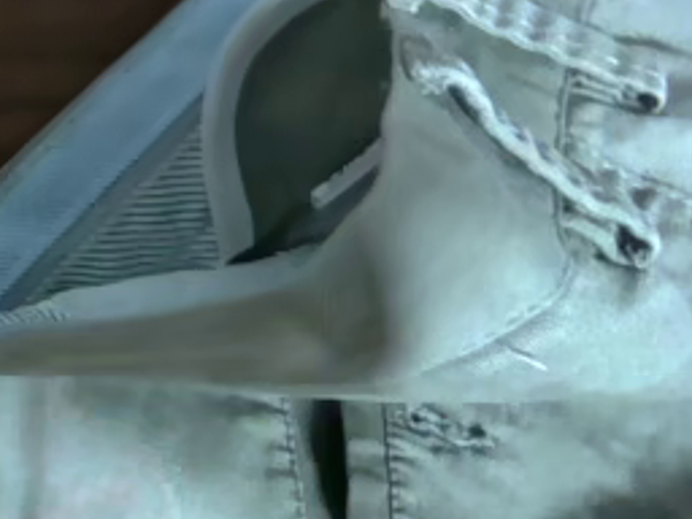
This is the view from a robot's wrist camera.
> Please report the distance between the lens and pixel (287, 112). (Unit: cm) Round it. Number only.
18
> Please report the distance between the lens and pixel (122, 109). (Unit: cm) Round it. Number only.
17
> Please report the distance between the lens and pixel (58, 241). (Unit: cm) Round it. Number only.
16
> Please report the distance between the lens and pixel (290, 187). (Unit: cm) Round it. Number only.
18
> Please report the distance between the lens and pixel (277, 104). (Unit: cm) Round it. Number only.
18
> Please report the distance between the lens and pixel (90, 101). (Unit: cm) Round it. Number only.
16
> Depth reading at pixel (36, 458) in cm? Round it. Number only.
14
